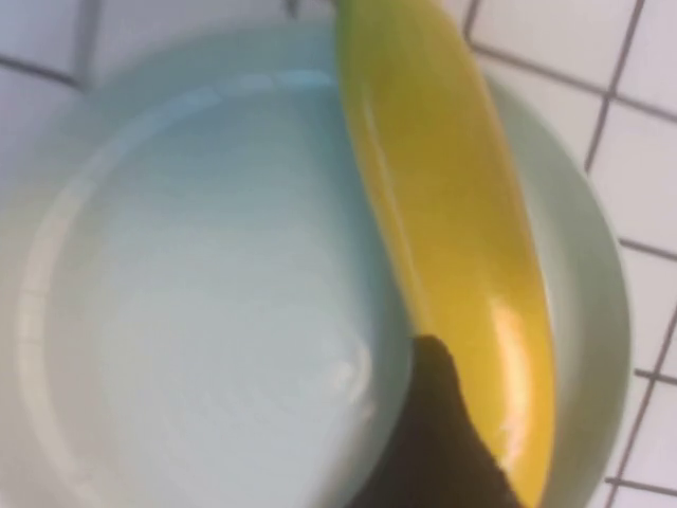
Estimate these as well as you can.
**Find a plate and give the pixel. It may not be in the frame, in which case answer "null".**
(191,297)

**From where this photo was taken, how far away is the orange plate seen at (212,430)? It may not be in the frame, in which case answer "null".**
null

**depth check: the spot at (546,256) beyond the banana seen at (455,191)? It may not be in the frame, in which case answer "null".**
Yes.

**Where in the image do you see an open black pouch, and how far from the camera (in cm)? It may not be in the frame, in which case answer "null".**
null

